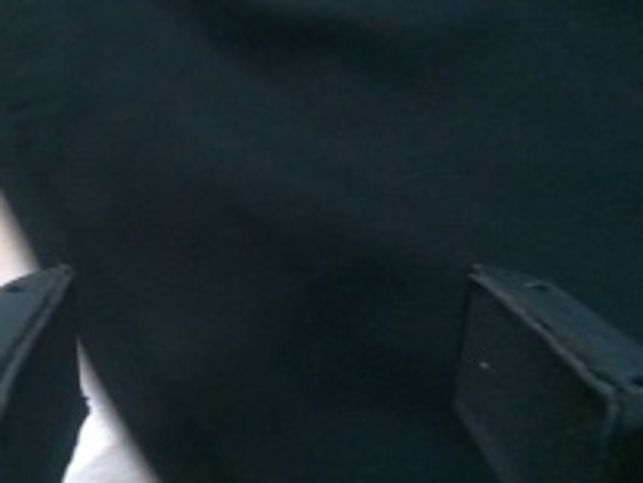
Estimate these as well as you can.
[INFO] the black shorts at (416, 179) observed depth: 18.9 centimetres
[INFO] measured depth of the surface at (586, 81): 21.8 centimetres
[INFO] distance camera to the surface at (309, 398): 15.1 centimetres
[INFO] the surface at (173, 7) camera distance: 20.2 centimetres
[INFO] measured depth of the surface at (315, 343): 15.8 centimetres
[INFO] sensor-to-surface at (32, 183) distance: 16.4 centimetres
